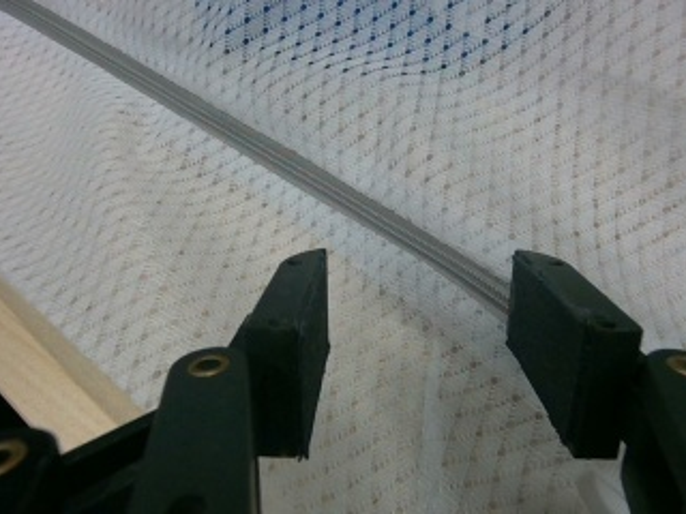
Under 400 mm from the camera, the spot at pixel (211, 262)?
yes

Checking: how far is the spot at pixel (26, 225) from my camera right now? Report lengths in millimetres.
170 mm

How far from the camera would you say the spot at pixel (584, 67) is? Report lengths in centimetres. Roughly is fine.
14 cm

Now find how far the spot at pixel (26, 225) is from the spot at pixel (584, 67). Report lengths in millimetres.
193 mm

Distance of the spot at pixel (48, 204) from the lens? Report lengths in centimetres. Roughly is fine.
17 cm

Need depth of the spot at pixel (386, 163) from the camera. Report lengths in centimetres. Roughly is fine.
15 cm

